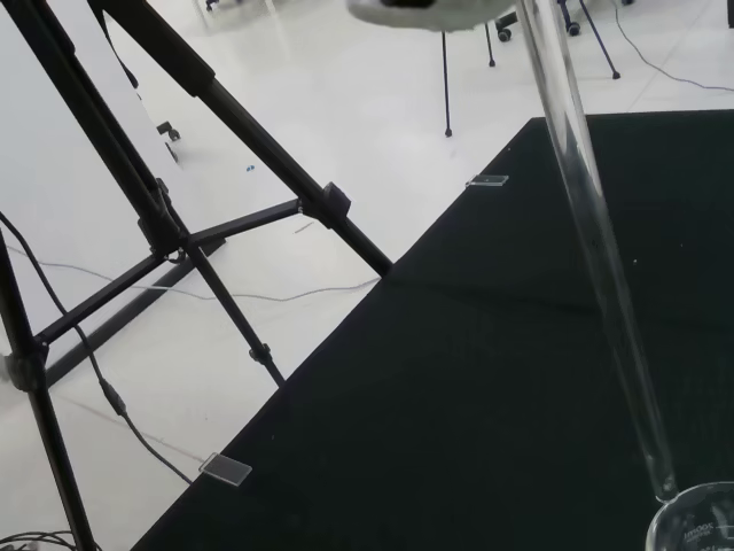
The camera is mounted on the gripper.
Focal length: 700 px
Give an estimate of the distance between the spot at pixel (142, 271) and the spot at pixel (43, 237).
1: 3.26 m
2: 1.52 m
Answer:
2
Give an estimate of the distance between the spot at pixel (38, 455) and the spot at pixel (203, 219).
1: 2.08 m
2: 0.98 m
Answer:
2
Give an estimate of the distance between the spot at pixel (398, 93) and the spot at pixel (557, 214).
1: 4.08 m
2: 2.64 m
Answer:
2
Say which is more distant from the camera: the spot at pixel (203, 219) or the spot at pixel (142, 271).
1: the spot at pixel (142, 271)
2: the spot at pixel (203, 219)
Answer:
2
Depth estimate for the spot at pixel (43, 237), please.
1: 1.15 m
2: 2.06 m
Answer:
2
